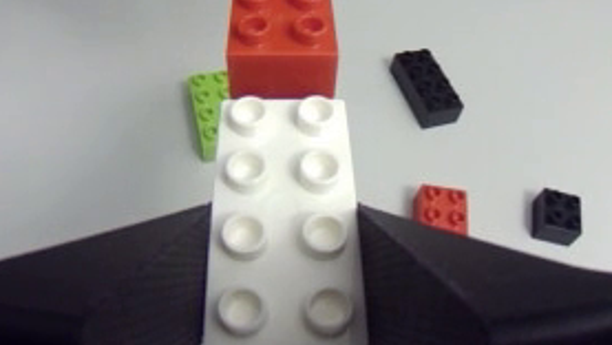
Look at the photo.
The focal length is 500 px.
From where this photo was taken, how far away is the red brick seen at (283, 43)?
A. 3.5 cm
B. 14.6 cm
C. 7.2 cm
B

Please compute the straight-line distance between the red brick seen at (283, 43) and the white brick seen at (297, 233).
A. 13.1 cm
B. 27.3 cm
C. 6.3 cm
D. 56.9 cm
C

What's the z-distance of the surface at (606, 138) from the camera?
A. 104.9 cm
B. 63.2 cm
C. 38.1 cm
C

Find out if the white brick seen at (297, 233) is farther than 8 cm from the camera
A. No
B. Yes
B

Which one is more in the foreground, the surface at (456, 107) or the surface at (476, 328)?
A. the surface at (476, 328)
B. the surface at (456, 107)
A

